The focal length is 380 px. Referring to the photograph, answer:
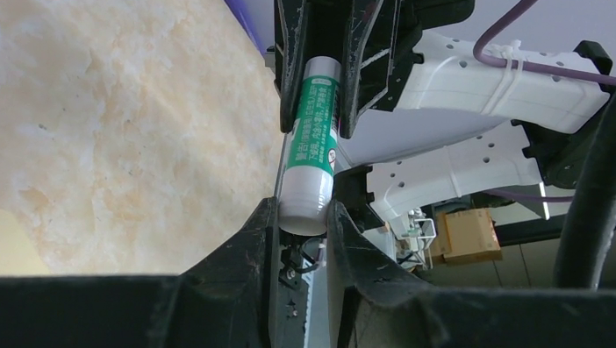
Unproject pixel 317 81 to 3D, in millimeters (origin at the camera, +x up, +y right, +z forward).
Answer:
(40, 4, 165)

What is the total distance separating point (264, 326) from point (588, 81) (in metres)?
0.378

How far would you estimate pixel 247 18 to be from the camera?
2.111ft

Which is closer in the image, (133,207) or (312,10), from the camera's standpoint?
(312,10)

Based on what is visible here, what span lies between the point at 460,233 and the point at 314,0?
4.345m

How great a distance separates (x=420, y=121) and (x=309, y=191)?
0.755 m

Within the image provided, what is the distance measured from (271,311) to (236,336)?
63 mm

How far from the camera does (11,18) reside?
282 mm

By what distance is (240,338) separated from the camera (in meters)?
0.070

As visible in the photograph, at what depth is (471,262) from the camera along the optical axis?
4.172m

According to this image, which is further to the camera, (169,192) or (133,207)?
(169,192)

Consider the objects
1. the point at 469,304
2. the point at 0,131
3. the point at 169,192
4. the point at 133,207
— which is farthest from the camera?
the point at 169,192

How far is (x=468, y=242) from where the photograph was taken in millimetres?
4076

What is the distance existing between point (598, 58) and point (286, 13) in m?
0.337

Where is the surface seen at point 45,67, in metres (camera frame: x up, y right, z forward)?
(0.086, -0.213, 0.297)

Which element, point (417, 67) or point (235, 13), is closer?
point (417, 67)

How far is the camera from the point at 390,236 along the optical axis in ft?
3.553

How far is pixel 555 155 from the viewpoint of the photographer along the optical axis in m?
0.394

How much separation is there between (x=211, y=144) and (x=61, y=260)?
0.754 feet

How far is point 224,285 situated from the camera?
70mm

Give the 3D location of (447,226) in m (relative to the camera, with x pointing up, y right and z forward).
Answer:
(-0.582, 1.551, 4.245)

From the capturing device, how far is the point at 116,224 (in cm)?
32.5

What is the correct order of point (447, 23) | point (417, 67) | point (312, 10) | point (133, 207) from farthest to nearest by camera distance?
point (133, 207) > point (417, 67) > point (447, 23) > point (312, 10)
